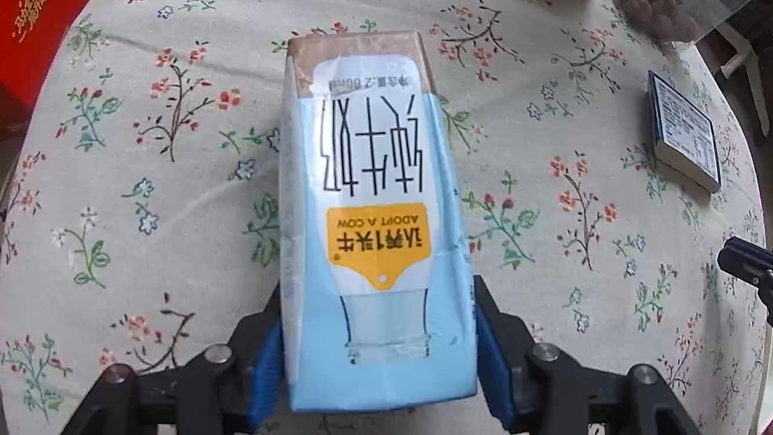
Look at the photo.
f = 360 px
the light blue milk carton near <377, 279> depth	3.3 in
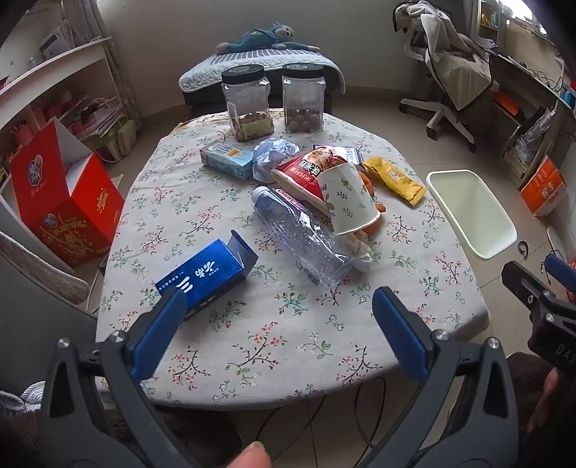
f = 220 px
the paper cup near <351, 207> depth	9.9 in
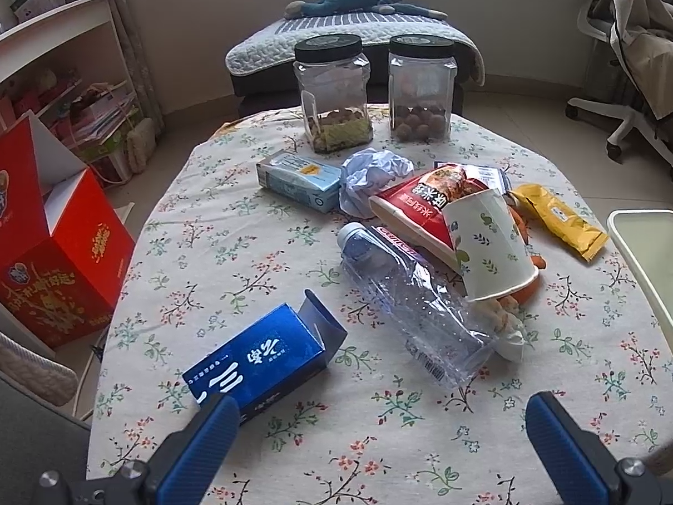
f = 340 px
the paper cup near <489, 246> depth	9.7 in
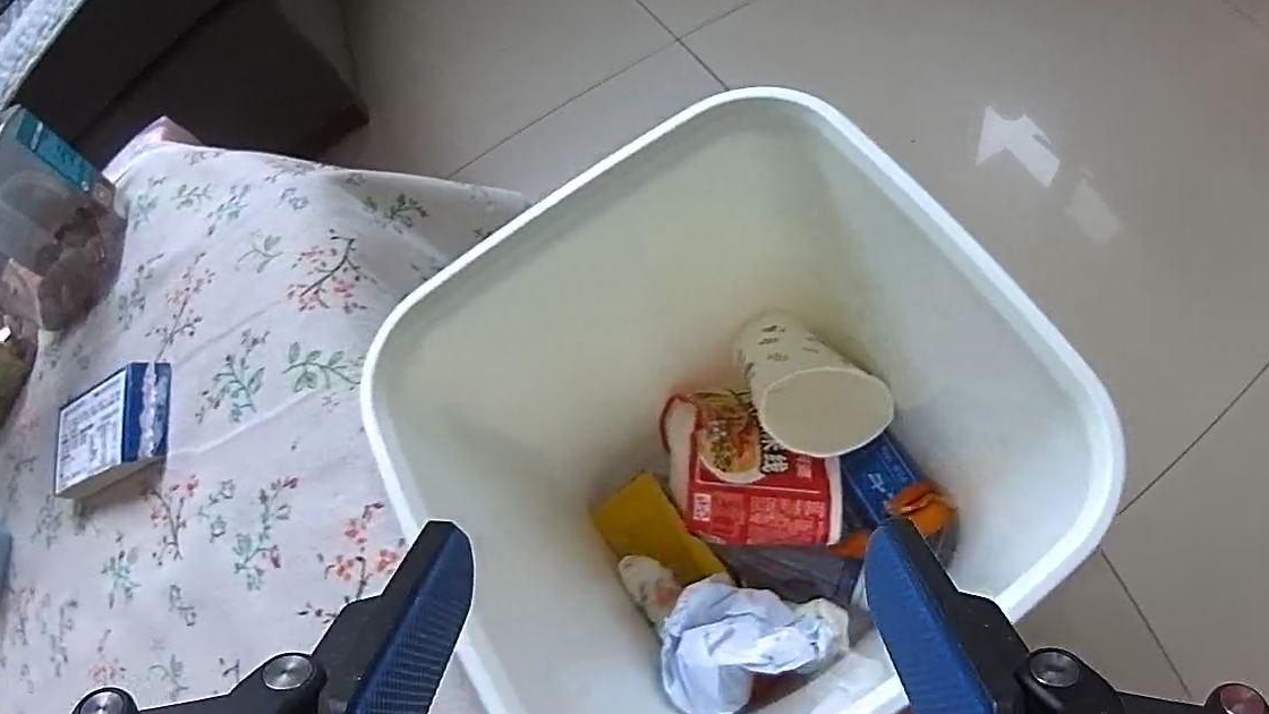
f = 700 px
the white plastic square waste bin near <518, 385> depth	13.0 in
